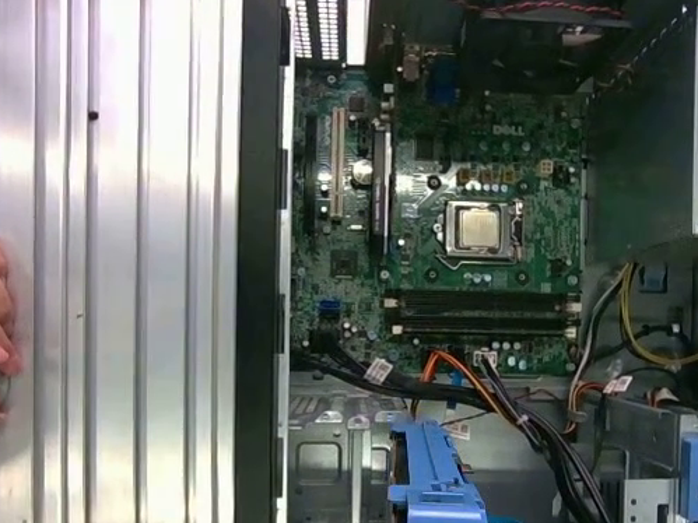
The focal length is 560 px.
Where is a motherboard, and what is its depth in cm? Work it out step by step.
Location: (437, 203)
Opposite edges: (432, 345), (442, 87)
Size in pixels = sqrt((442 - 432)**2 + (345 - 87)**2) = 258 px
Actual size ~ 20.9 cm
Depth = focal length * actual size / size in pixels = 560 * 20.9 / 258 = 45.4 cm
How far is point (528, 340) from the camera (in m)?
0.459
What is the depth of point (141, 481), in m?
0.453
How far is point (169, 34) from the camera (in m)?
0.452
